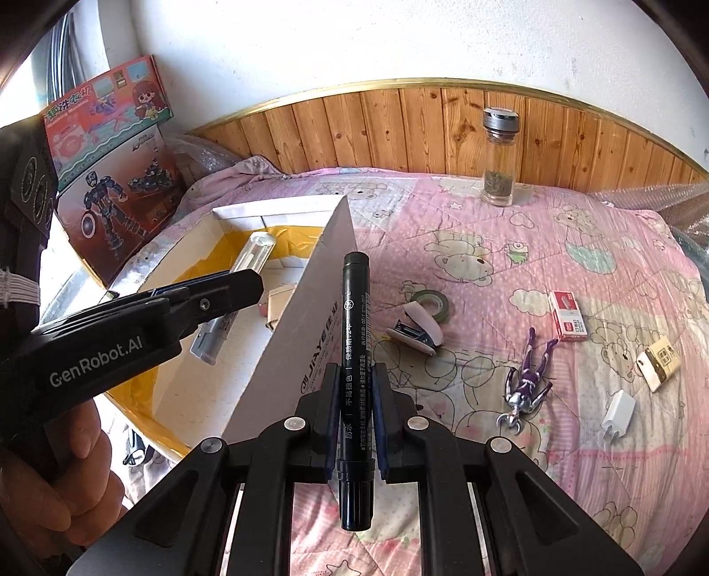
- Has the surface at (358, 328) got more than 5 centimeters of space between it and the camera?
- yes
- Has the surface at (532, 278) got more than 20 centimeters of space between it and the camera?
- yes
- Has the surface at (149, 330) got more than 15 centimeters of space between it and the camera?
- no
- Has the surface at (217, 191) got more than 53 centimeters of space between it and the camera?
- yes
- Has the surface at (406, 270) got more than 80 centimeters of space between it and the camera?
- no
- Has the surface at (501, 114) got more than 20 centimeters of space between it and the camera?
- yes
